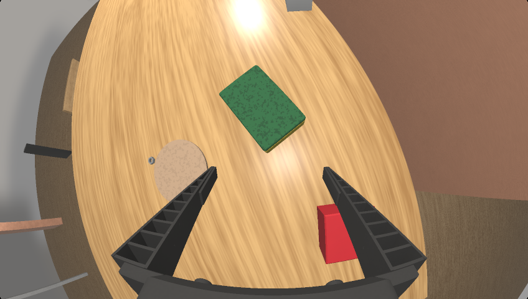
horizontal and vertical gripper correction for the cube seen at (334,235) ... right by 5.9 cm, down by 6.1 cm
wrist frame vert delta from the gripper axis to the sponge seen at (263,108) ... up by 3.6 cm
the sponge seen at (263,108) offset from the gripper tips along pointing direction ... 7.7 cm
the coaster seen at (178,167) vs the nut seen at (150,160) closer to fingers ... the coaster
